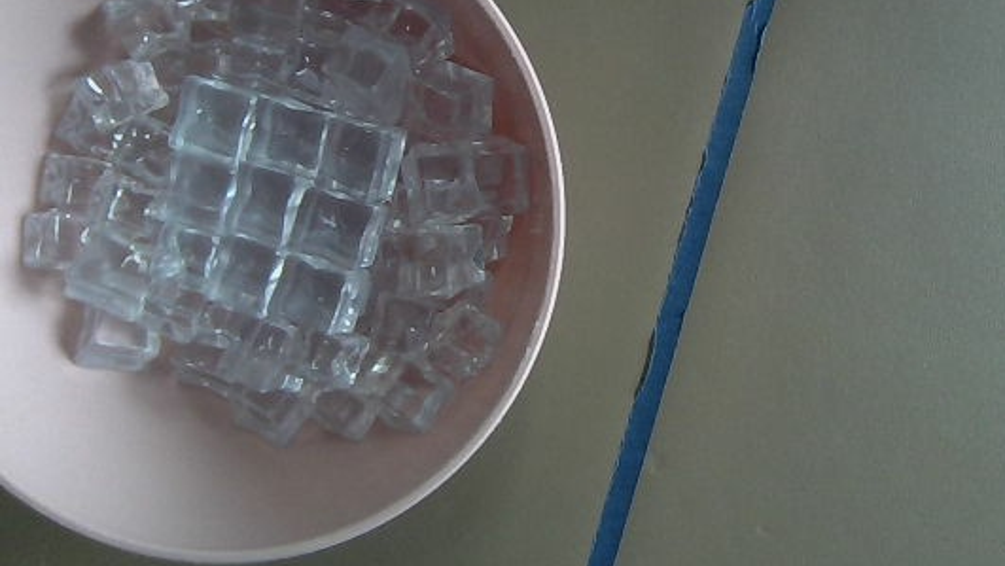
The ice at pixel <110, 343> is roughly 0.018 m across.
